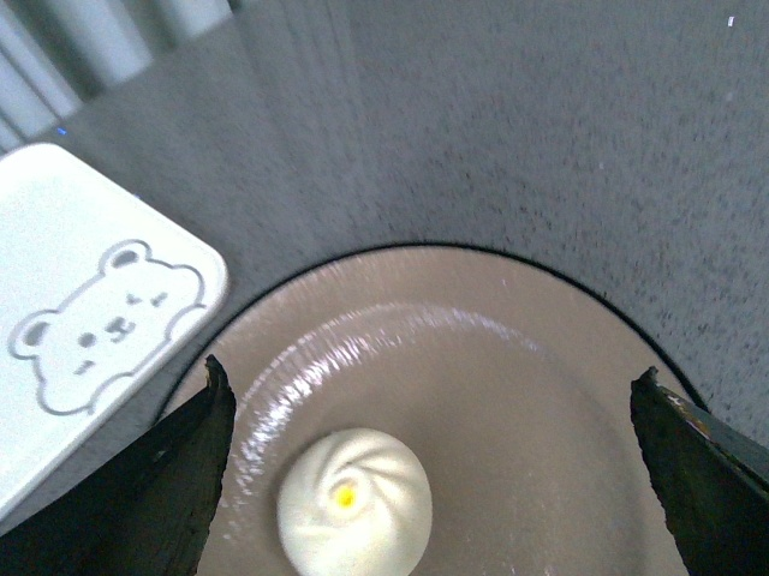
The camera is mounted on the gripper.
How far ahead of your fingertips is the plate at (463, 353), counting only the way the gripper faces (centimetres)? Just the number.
10.6
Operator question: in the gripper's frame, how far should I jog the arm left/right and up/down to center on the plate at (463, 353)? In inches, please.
1.1 to the right; 2.7 down
